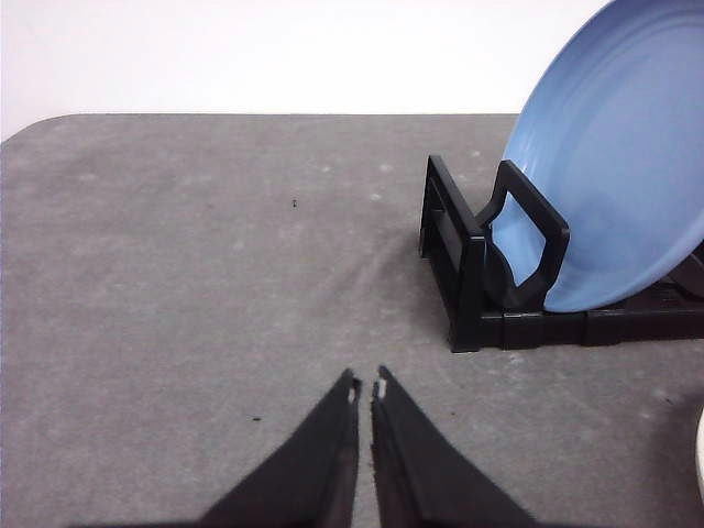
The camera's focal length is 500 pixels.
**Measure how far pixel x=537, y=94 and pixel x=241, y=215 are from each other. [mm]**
265 mm

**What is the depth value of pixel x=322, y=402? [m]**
0.105 m

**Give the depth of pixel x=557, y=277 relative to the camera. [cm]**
31.6 cm

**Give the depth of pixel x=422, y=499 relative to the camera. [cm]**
7.3 cm

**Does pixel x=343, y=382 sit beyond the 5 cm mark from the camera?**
yes

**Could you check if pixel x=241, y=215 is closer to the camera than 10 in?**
no

